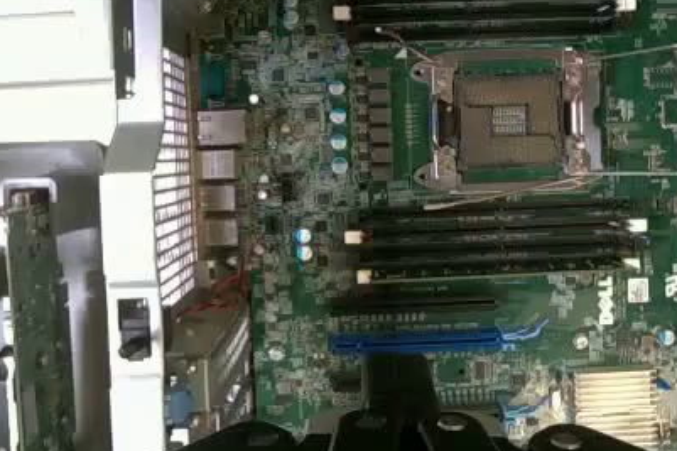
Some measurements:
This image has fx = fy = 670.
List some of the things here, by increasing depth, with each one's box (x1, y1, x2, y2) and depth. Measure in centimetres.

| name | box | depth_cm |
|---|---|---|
| black memory slot | [370, 250, 625, 284] | 34.8 |
| black memory slot | [360, 199, 631, 235] | 35.2 |
| black memory slot | [363, 225, 631, 255] | 35.2 |
| blue expansion slot | [329, 321, 547, 355] | 35.2 |
| black memory slot | [346, 12, 623, 42] | 35.3 |
| black memory slot | [361, 242, 635, 272] | 35.3 |
| metal CPU socket | [412, 49, 599, 189] | 35.4 |
| silver heat sink | [574, 368, 660, 449] | 35.5 |
| black memory slot | [329, 287, 498, 316] | 35.6 |

